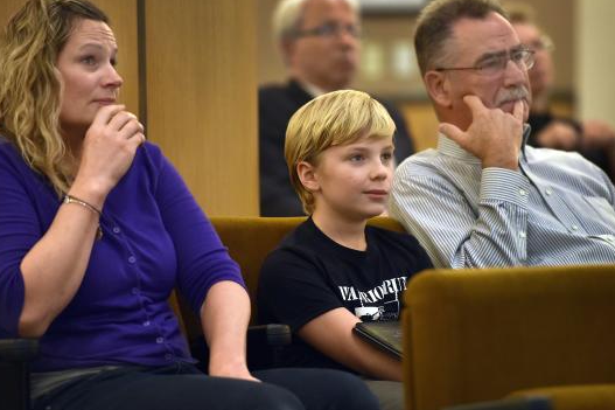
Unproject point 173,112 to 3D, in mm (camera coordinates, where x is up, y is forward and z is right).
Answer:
(218, 5881, -317)

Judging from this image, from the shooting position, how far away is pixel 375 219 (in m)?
5.54

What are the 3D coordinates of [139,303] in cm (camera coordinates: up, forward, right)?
(-18, 449, -30)

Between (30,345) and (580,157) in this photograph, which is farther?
(580,157)

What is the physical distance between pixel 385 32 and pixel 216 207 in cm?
956

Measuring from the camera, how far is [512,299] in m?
3.94

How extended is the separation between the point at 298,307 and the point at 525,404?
1255 millimetres

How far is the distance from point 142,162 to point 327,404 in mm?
860

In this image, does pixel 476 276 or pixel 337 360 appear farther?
pixel 337 360

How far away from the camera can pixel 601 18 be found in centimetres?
1532

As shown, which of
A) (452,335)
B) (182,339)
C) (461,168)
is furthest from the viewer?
(461,168)

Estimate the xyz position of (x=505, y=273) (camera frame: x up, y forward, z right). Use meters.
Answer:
(-0.11, 3.97, 0.32)

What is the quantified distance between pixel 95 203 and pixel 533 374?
86 centimetres

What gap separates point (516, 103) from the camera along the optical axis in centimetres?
602

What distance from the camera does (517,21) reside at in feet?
34.2

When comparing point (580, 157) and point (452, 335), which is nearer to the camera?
point (452, 335)

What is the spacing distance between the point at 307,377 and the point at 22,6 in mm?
1225

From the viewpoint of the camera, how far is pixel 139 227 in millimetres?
4678

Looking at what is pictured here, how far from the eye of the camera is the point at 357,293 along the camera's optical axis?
16.4 ft

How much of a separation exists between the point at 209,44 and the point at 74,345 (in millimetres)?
1827

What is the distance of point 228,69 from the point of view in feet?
20.2

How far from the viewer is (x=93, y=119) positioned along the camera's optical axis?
4.68 meters

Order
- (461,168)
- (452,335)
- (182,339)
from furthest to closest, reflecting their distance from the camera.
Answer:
(461,168) → (182,339) → (452,335)
